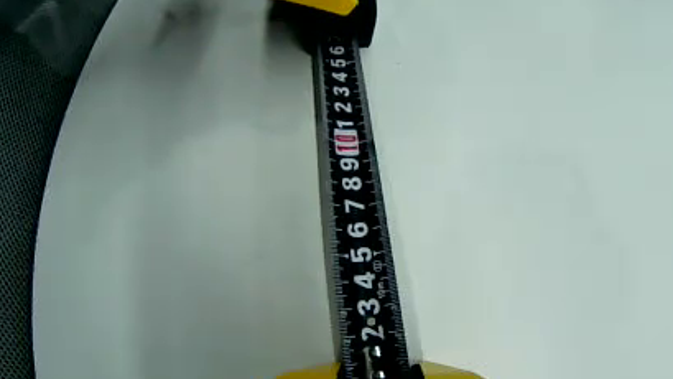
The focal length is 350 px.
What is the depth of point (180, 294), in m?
0.14
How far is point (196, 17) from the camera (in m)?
0.21
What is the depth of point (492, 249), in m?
0.14
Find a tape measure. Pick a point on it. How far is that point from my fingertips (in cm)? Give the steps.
Where the fingertips would meet: pixel (379, 360), depth ≈ 12.5 cm
Tape measure: pixel (361, 269), depth ≈ 12.5 cm
Ahead = object depth - fingertip depth = 12.5 - 12.5 = 0.0 cm
Right of the fingertips ≈ -0.7 cm
Down from the fingertips ≈ -3.7 cm
Distance = √(ahead² + right² + down²) = √(0.0² + (-0.7)² + (-3.7)²) = 3.8 cm
